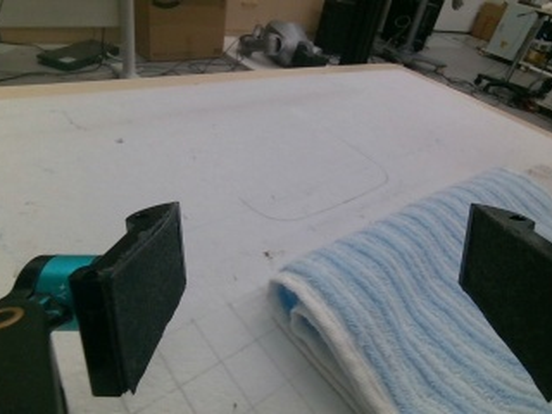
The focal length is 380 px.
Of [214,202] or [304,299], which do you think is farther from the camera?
[214,202]

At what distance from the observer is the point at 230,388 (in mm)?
154

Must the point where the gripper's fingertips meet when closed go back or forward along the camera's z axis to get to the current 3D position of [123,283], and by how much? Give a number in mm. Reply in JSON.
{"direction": "back", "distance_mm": 45}

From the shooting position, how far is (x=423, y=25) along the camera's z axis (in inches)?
127.99

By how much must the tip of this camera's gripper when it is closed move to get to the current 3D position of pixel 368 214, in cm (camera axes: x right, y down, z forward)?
(5.5, -0.2, 16.0)

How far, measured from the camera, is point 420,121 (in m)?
0.452

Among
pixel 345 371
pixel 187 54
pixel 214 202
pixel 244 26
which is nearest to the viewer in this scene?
pixel 345 371

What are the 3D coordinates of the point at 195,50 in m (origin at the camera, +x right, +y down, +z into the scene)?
(-0.501, -0.980, 2.357)

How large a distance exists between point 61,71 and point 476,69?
10.715 ft

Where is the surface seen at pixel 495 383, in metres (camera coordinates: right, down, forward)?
(0.107, 0.086, 0.177)

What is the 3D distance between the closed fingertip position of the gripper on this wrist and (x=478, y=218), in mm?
44

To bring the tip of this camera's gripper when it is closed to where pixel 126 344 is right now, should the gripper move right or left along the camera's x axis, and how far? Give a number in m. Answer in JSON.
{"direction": "left", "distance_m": 0.040}

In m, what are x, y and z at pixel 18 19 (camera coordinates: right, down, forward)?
(-1.022, -0.743, 1.504)

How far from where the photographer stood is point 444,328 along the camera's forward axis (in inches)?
7.82

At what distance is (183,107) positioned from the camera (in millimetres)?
358

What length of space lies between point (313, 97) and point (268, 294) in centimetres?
31.0

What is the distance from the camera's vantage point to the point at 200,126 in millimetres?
335

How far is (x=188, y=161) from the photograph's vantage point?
285 mm

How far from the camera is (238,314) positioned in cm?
18.3

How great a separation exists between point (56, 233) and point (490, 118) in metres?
0.546

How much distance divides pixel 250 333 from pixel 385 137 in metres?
0.286

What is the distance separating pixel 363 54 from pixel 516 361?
6.036 feet

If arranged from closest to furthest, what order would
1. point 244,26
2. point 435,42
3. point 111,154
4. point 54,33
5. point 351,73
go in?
point 111,154 < point 351,73 < point 54,33 < point 244,26 < point 435,42

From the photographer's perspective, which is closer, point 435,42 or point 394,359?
point 394,359

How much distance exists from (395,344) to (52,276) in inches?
6.21

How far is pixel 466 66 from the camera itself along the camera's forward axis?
334.2 cm

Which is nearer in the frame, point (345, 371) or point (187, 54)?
point (345, 371)
